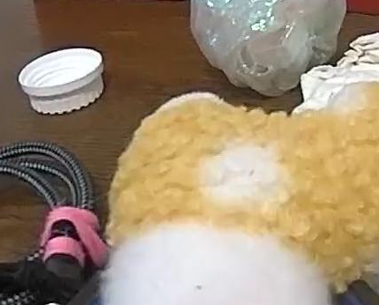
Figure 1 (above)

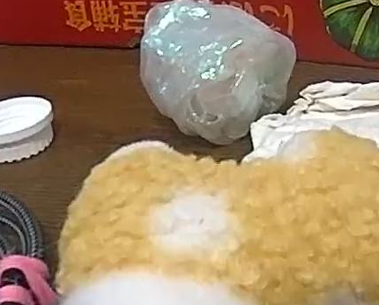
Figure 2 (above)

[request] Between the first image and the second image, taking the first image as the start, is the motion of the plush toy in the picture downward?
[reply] Yes.
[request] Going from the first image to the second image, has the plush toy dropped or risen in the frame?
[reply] Dropped.
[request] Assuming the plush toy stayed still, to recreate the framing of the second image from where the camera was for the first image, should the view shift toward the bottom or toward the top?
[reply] Toward the top.
